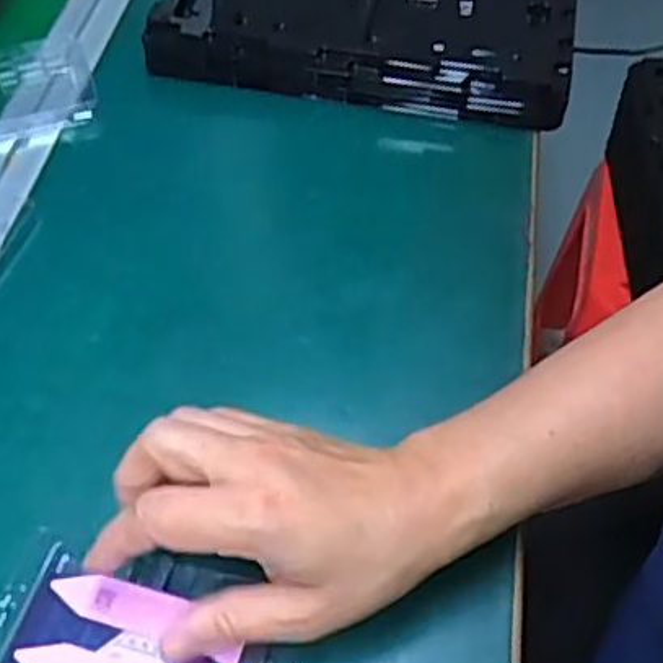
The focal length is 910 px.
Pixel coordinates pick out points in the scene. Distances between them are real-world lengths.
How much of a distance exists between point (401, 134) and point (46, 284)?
0.811 ft

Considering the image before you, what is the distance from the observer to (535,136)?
0.57 m

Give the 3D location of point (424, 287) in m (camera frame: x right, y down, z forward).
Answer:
(0.052, -0.025, 0.511)

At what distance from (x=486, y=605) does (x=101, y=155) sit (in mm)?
355

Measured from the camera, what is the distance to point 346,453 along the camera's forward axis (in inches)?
14.98

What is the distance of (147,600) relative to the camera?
0.39m

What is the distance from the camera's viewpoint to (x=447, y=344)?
0.49 meters

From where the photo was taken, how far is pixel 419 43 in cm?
60.6

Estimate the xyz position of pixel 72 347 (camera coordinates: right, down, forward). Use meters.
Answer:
(-0.134, 0.008, 0.480)

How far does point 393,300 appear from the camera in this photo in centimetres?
50.4

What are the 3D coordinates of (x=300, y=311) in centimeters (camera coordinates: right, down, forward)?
(-1.7, -1.1, 49.2)

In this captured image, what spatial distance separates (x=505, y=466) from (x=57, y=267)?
273mm

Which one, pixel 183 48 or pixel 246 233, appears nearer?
pixel 246 233

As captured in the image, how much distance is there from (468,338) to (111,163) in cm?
24.5

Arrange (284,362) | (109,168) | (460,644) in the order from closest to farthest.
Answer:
1. (460,644)
2. (284,362)
3. (109,168)

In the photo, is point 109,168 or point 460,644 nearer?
point 460,644

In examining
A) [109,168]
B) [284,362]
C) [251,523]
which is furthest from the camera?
[109,168]

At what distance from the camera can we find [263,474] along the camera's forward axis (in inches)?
13.78

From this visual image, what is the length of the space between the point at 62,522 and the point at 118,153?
25.1cm

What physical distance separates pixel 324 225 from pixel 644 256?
1.146ft

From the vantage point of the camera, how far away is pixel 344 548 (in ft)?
1.15

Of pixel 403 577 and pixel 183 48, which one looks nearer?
pixel 403 577

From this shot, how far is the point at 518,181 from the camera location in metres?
0.56
